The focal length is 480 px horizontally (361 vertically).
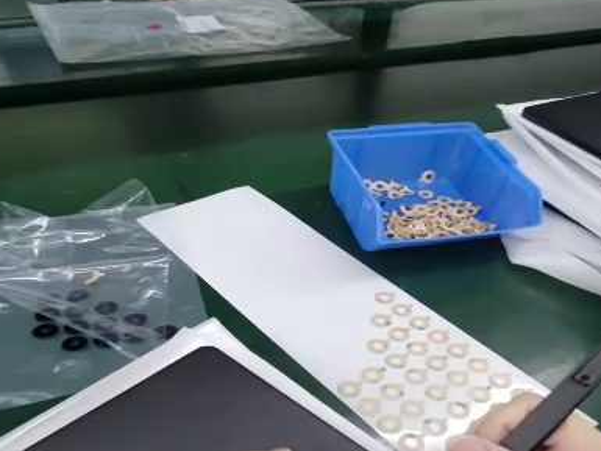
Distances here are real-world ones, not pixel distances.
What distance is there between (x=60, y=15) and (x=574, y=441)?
96.0 centimetres

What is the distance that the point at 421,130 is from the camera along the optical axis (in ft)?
1.325

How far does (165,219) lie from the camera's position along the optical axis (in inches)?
15.02

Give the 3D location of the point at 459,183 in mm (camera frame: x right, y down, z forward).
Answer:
(136, -45, 424)

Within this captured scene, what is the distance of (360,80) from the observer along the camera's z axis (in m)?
1.205

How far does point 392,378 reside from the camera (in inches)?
10.12

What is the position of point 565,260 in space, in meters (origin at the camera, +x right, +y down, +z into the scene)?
(0.183, 0.031, 0.325)

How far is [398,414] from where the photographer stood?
236 millimetres

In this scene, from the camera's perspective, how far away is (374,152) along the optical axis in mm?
404

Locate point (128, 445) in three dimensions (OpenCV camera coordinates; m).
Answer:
(-0.070, 0.117, 0.180)

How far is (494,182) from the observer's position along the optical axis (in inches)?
14.79

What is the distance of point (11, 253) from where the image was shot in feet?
1.116

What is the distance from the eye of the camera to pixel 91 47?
2.406 ft
